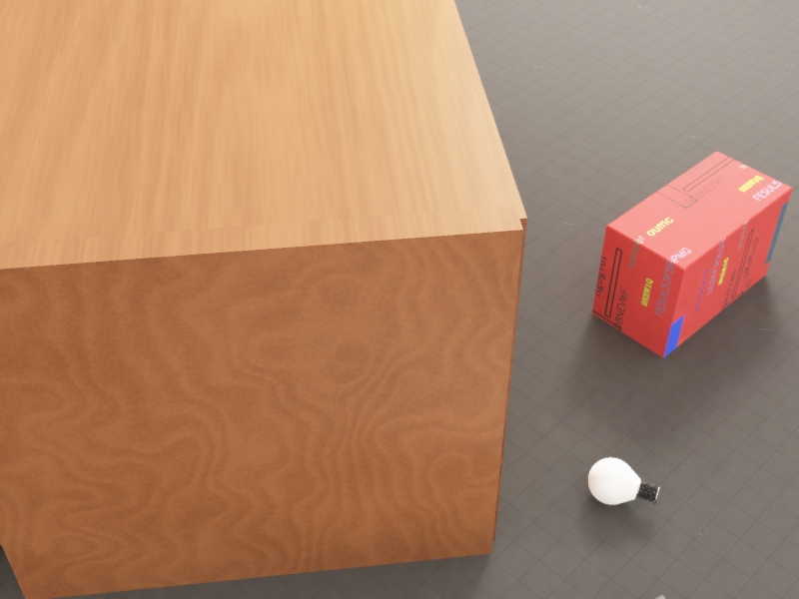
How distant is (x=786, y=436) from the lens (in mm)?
669

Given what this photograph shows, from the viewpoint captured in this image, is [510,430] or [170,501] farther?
[510,430]

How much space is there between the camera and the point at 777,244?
0.812 meters

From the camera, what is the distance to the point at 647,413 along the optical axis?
2.241ft

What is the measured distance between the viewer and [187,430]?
1.656 feet

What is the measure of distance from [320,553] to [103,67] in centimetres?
28.6

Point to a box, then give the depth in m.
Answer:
(688,252), 0.679 m

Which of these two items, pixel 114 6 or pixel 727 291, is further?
pixel 727 291

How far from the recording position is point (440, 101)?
0.521 meters

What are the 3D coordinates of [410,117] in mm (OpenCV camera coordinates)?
(6, -88, 511)

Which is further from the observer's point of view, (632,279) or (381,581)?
(632,279)

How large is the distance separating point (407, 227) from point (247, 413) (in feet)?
0.416

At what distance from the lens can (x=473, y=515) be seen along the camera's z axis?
1.896ft

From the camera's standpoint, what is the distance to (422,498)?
0.562m

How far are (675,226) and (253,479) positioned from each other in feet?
1.103

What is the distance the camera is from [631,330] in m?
0.731

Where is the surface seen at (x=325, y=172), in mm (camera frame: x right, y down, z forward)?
(-34, -58, 477)

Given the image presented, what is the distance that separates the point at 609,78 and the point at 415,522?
567 millimetres
